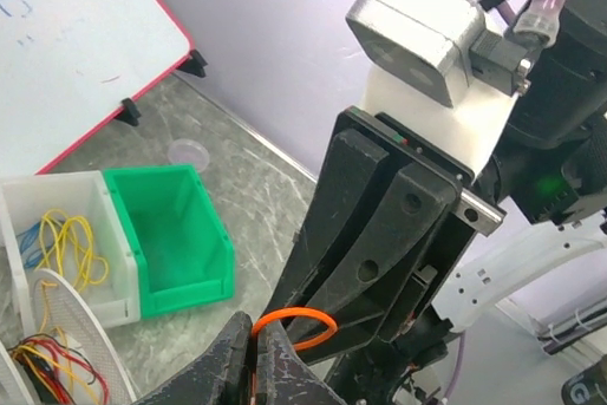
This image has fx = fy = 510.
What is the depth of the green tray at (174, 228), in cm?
65.2
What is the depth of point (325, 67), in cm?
81.3
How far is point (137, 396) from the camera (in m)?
0.56
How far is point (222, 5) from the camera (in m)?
0.84
